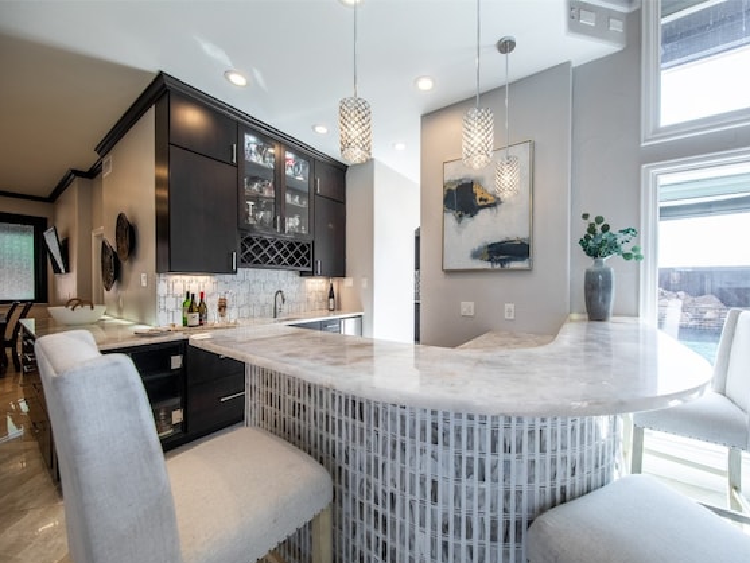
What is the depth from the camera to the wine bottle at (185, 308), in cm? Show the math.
Opposite edges: (188, 290), (182, 326)
Physical size across the view: about 30.6 cm
Size in pixels = sqrt((188 - 182)^2 + (326 - 290)^2) = 36 px
Focal length: about 310 px
Distance = focal length * physical size / size in pixels = 310 * 30.6 / 36 = 263.5 cm
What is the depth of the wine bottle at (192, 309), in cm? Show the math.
Opposite edges: (191, 292), (192, 327)
Physical size across the view: about 28.9 cm
Size in pixels = sqrt((192 - 191)^2 + (327 - 292)^2) = 35 px
Distance = focal length * physical size / size in pixels = 310 * 28.9 / 35 = 256.0 cm
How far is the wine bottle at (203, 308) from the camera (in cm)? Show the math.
Opposite edges: (200, 291), (204, 324)
Physical size across the view: about 29.3 cm
Size in pixels = sqrt((204 - 200)^2 + (324 - 291)^2) = 33 px
Distance = focal length * physical size / size in pixels = 310 * 29.3 / 33 = 275.2 cm
